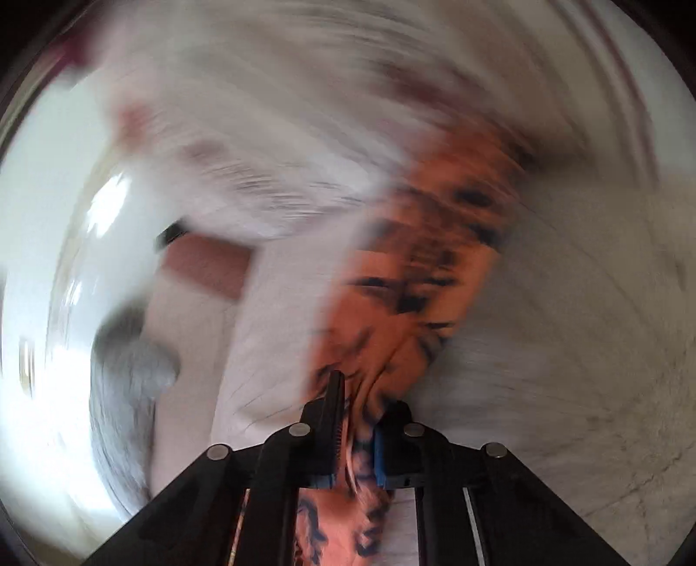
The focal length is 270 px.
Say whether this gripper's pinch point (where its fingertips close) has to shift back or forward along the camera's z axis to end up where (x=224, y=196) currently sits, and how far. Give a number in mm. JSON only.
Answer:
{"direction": "forward", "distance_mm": 143}

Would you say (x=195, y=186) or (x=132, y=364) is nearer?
(x=195, y=186)

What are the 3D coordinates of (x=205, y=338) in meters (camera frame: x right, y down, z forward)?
(-0.285, 0.063, 0.461)

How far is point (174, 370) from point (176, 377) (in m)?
0.01

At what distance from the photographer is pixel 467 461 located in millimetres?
65

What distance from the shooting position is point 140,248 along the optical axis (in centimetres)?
56.6

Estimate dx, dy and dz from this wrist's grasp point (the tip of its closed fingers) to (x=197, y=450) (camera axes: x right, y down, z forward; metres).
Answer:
(-0.346, 0.286, 0.328)

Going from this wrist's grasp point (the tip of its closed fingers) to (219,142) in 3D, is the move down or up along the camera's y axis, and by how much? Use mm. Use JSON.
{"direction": "up", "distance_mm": 175}

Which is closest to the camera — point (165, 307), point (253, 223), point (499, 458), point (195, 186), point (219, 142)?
point (499, 458)

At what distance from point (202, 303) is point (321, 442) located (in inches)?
18.66

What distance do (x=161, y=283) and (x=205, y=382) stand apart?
0.22 meters

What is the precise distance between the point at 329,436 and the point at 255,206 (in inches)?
10.81

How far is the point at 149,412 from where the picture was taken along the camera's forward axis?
0.41 meters

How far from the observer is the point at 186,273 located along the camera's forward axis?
0.45 meters

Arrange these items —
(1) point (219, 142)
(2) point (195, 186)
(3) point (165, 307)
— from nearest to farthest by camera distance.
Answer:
1. (1) point (219, 142)
2. (2) point (195, 186)
3. (3) point (165, 307)

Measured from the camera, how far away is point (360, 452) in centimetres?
9.2

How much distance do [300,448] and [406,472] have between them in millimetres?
33

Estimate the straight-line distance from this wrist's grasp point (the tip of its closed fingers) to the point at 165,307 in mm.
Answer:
477

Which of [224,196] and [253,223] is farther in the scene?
[253,223]

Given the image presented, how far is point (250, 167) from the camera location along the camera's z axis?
20.3 centimetres

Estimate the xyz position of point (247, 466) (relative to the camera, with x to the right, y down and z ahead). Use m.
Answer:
(-0.032, 0.049, 0.067)

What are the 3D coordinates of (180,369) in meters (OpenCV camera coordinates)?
(-0.342, 0.126, 0.441)

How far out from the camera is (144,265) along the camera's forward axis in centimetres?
58.2

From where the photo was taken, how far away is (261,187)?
0.772 ft

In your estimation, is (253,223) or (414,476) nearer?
(414,476)

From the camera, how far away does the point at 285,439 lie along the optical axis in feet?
0.24

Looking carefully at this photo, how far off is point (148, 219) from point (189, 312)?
0.39m
